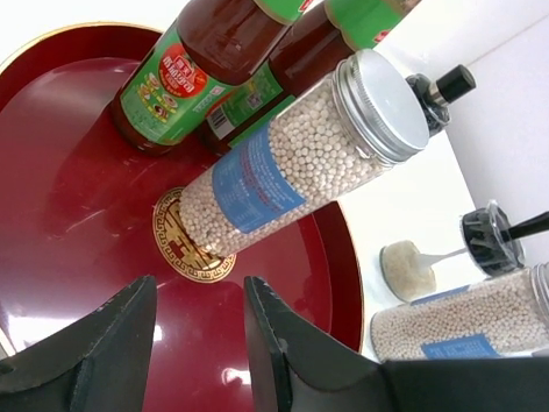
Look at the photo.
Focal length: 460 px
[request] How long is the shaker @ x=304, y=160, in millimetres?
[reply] 154 mm
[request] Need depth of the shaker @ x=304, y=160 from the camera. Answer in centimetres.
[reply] 22.8 cm
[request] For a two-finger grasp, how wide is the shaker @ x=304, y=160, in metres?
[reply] 0.053 m
